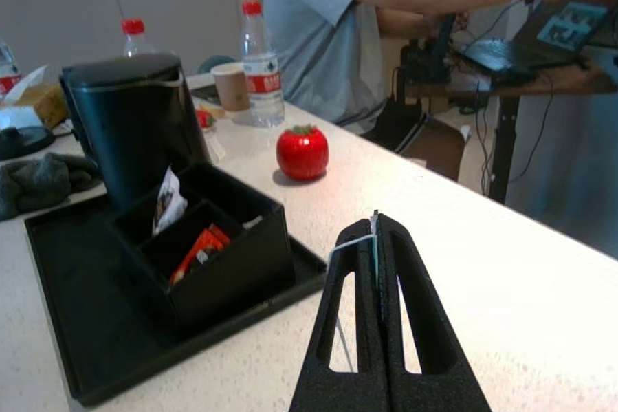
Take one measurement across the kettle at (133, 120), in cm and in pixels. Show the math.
True size ≈ 15.1 cm
Edge pixels: (114, 59), (155, 188)
Size in the image = √((155 - 114)² + (188 - 59)²) = 135 px
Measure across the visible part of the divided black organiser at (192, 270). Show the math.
True size ≈ 25.2 cm
Edge pixels: (50, 315), (292, 239)
Size in the image = √((292 - 50)² + (315 - 239)²) = 254 px
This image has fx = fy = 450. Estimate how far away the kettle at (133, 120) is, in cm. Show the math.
Distance = focal length · true size / size in the image = 450 · 15.1 / 135 = 50.3 cm
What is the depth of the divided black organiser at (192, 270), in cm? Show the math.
Distance = focal length · true size / size in the image = 450 · 25.2 / 254 = 44.6 cm
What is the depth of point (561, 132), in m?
1.58
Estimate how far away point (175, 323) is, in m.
0.38
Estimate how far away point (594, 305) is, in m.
0.39
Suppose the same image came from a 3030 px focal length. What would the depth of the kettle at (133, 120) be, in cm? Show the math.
Distance = focal length · true size / size in the image = 3030 · 15.1 / 135 = 338.9 cm
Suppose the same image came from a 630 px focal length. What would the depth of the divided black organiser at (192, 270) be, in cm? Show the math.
Distance = focal length · true size / size in the image = 630 · 25.2 / 254 = 62.5 cm
